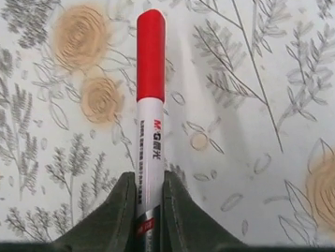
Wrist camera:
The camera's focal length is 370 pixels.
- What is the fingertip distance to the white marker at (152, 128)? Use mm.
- Close to 27 mm.
